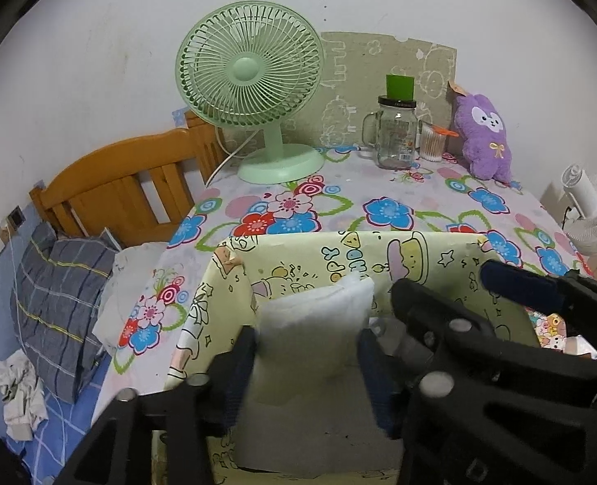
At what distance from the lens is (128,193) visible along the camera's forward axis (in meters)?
0.640

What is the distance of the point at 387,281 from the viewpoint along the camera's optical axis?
0.174 meters

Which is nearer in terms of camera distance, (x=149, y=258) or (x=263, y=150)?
(x=149, y=258)

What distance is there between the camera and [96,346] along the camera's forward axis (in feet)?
1.628

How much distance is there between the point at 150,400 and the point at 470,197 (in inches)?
19.12

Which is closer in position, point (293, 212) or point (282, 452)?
point (282, 452)

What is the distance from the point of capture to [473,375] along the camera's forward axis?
4.7cm

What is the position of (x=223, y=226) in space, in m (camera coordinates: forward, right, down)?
(0.357, -0.109, -0.024)

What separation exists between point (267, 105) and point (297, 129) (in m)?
0.237

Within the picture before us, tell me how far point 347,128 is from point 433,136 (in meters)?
0.199

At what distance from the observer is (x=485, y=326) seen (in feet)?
0.195

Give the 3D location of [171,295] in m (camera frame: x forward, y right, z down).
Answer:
(0.264, -0.148, 0.059)

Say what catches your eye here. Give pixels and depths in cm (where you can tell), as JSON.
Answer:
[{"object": "purple plush toy", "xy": [485, 136], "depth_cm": 39.2}, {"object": "white soft pack", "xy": [314, 321]}, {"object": "glass jar", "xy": [396, 136]}, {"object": "green fan", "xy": [252, 87], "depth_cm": 30.0}, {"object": "wooden headboard", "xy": [117, 185], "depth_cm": 61.7}, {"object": "floral tablecloth", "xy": [384, 193], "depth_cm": 38.6}]

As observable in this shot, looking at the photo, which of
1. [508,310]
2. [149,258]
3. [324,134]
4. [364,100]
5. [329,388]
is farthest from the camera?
[324,134]

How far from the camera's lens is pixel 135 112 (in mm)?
503

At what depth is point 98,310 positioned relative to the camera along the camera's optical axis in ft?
1.699

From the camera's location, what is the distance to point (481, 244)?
0.147 m

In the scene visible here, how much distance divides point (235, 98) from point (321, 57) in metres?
0.138
